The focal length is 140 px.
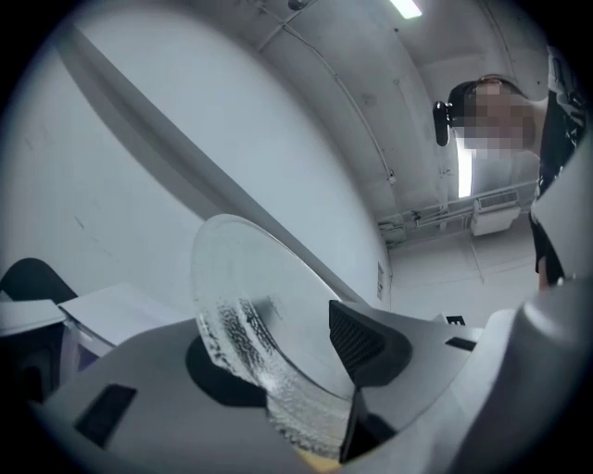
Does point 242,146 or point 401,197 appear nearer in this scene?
point 242,146

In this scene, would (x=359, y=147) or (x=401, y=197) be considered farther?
(x=401, y=197)

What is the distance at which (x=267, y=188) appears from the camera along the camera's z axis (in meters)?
0.659

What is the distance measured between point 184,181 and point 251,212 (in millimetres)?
348

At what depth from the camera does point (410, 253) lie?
8.097 ft

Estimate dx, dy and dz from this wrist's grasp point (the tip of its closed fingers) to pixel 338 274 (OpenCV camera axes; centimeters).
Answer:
(28.6, 24.1, 88.5)

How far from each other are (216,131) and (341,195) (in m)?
1.164

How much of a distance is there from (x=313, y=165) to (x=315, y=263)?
2.522 feet

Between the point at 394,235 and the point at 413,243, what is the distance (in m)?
0.568

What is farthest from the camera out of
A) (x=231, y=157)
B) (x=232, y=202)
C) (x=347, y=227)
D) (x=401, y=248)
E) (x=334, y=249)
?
(x=401, y=248)

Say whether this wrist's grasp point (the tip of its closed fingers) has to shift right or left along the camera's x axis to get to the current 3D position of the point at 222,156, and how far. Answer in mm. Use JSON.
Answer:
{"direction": "left", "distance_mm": 332}

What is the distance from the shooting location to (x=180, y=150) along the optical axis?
451 millimetres

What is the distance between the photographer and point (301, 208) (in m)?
0.826

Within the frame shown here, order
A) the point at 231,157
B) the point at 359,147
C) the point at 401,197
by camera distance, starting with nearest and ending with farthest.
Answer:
the point at 231,157 → the point at 359,147 → the point at 401,197

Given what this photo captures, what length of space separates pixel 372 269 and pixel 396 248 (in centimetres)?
154.6

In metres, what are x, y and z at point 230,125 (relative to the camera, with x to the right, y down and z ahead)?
(-0.342, -0.547, 0.550)

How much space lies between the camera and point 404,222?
2262 mm

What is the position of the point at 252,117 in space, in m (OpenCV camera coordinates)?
(-0.278, -0.707, 0.669)

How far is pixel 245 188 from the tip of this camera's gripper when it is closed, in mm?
575

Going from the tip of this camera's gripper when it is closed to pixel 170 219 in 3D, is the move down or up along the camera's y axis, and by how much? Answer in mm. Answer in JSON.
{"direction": "up", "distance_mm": 115}

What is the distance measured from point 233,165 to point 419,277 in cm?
327.0

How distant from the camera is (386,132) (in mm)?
1432

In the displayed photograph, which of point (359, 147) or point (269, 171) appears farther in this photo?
point (359, 147)

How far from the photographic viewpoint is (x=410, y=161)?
62.14 inches

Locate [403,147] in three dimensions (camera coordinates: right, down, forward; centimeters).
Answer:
(144.4, -121.1, 148.1)

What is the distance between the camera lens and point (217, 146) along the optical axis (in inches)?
19.37

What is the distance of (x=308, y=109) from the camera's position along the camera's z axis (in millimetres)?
1276
